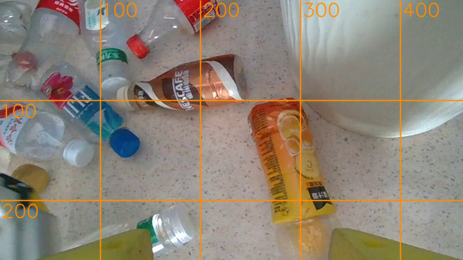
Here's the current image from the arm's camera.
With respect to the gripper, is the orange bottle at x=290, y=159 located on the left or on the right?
right
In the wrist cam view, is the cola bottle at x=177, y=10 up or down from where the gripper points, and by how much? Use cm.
4.3 cm up
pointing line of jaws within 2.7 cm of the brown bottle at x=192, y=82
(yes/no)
no
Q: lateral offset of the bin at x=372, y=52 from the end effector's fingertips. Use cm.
8.2 cm to the right
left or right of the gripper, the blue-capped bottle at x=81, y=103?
left
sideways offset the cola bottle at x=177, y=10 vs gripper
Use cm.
7.7 cm to the left
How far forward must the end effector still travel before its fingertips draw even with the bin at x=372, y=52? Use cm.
approx. 11.8 cm
